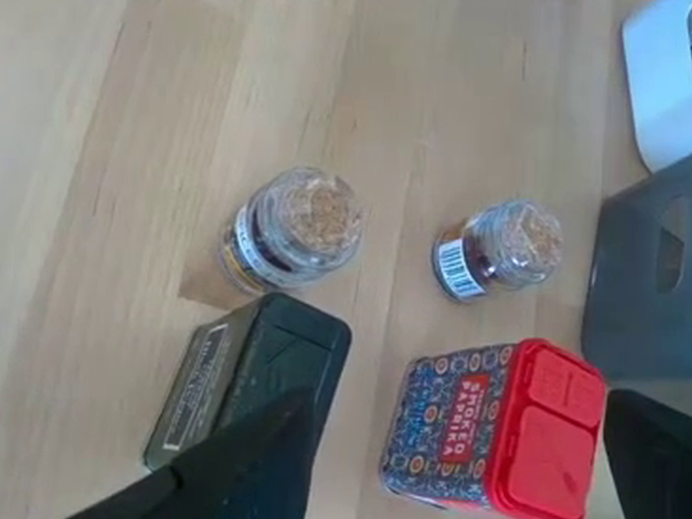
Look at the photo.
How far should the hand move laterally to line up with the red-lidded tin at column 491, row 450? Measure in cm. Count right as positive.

1.9

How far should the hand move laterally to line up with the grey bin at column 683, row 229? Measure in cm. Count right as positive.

13.2

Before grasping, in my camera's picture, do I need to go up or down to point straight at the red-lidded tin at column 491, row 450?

down

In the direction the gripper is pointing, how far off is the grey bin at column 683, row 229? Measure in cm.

21.7

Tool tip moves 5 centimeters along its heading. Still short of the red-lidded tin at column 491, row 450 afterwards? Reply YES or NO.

YES

